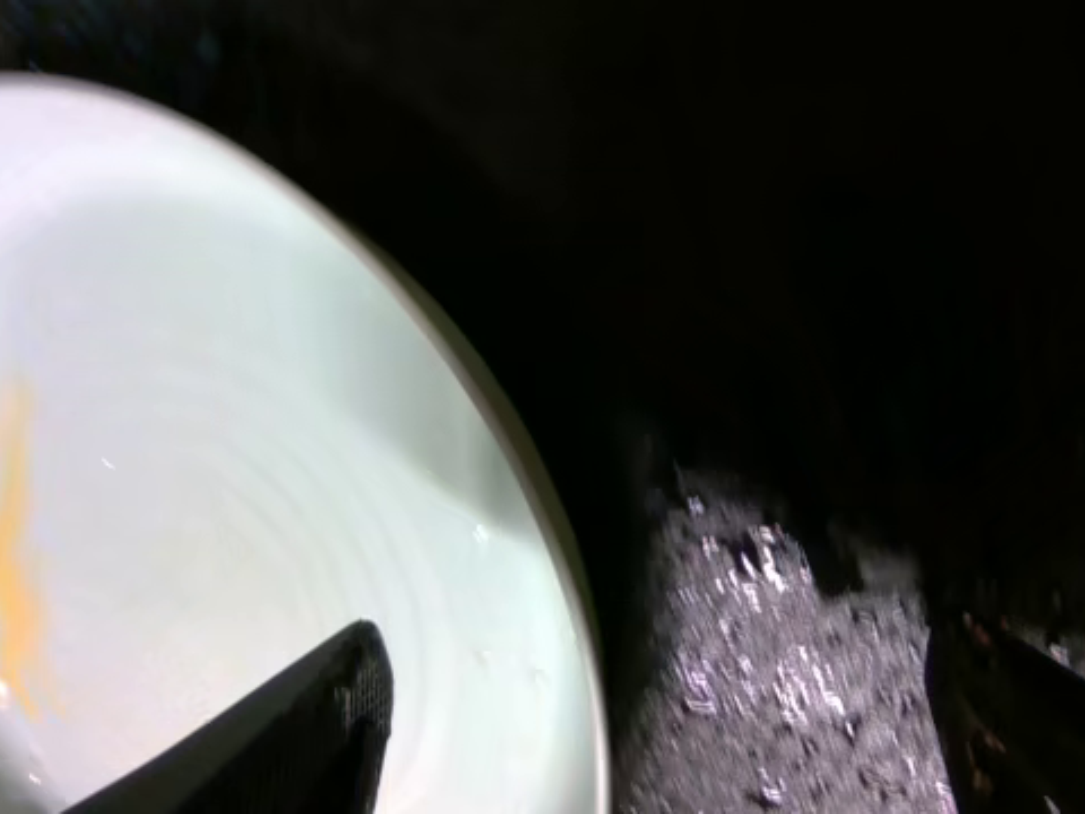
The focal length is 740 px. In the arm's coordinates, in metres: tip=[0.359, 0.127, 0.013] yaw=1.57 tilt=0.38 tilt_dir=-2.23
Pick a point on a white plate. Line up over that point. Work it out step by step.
White plate: pixel (224, 428)
Spot straight below the gripper: (677, 603)
Gap right in the picture ≈ -0.086 m
Gap up in the picture ≈ 0.022 m
Picture right, in the arm's axes = (cos(yaw), sin(yaw)) = (cos(1.57), sin(1.57)) = (0.001, 1.000)
Picture up, in the arm's axes = (-sin(yaw), cos(yaw)) = (-1.000, 0.001)
Move = gap right × picture right + gap up × picture up = -0.086 × (0.001, 1.000) + 0.022 × (-1.000, 0.001) = (-0.022, -0.086) m
Target = tip + move = (0.359, 0.127) + (-0.022, -0.086) = (0.337, 0.041) m
Distance to move = √((-0.022)² + (-0.086)²) = 0.089 m
Already lined up (within 0.02 m)? 0.089 ≥ 0.02, so no
